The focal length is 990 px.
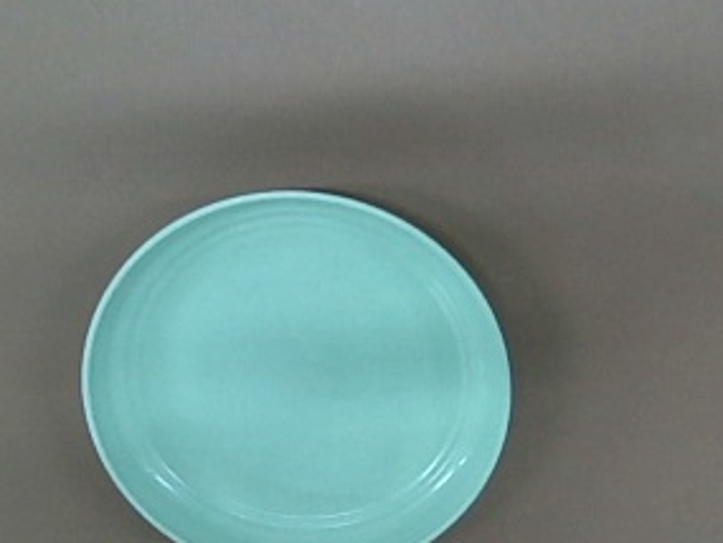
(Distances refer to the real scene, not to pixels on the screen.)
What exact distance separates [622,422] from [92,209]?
274mm

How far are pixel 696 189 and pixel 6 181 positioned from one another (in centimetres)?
31.2

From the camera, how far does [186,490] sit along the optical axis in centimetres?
48.5

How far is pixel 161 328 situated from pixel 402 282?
0.375ft

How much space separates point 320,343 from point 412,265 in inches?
2.33

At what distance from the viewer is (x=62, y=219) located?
18.07 inches

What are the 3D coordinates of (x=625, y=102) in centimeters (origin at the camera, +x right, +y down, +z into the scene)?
(11.8, -7.5, 43.7)

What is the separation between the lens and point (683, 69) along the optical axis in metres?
0.432

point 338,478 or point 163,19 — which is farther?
point 338,478

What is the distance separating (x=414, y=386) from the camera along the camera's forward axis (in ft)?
1.552

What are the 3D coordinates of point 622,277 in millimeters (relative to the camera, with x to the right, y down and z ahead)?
(124, 3, 461)

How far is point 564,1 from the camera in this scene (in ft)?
1.396

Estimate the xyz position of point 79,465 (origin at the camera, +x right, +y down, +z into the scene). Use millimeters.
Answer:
(-140, 98, 495)

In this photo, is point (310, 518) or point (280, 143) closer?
point (280, 143)

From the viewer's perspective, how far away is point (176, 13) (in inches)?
16.99

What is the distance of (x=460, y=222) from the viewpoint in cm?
45.5

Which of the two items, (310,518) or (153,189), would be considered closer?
(153,189)

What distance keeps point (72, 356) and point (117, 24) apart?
0.156m

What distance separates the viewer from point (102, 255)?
46.4cm

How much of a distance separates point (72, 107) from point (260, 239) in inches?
3.87

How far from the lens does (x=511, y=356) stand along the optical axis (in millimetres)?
473
